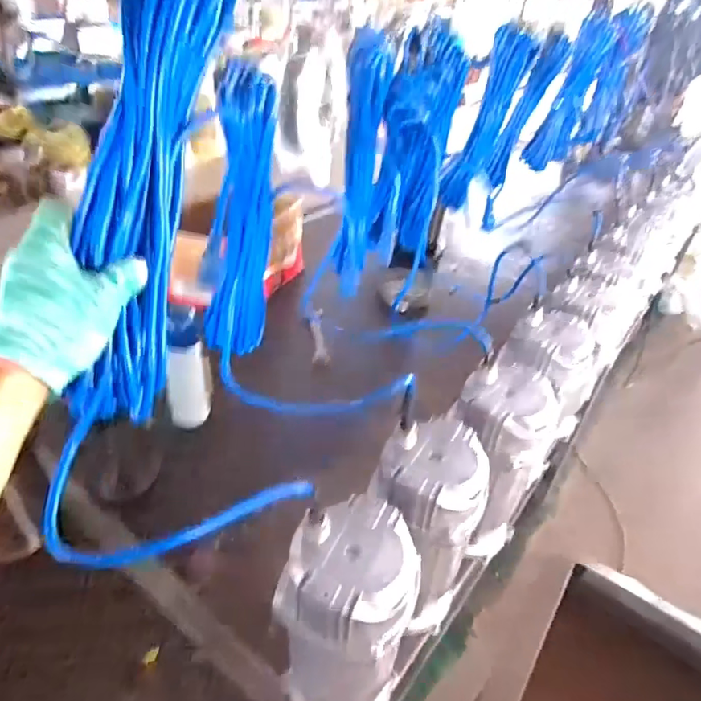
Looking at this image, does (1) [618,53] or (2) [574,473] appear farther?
(2) [574,473]

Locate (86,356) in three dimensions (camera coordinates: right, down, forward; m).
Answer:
(-0.193, 0.004, 0.383)

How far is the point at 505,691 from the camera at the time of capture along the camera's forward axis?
827 mm

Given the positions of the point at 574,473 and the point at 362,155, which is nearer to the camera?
the point at 362,155

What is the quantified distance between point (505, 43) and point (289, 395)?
3.166ft

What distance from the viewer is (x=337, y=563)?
48.2 centimetres

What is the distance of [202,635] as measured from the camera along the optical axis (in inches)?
27.83

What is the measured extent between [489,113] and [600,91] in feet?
2.643

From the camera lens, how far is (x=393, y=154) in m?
0.828

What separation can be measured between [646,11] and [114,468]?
197.4cm

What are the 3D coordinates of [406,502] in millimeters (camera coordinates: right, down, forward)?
(60, 164, 566)

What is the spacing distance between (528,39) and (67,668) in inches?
49.40

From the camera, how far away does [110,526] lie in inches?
33.53

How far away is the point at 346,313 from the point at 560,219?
2.983 feet

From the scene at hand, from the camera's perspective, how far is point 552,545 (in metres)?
1.856

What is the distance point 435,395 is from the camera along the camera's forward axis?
50.34 inches

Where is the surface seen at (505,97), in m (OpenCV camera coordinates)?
(0.314, -0.513, 1.066)

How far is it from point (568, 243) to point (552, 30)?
748 mm

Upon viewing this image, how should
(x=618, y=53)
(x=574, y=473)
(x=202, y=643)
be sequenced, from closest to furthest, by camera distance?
(x=202, y=643) → (x=618, y=53) → (x=574, y=473)

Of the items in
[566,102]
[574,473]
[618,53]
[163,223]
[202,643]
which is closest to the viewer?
[163,223]

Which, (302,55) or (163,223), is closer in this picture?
(163,223)

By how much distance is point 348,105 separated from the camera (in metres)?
0.698

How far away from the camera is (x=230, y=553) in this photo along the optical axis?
0.795 meters
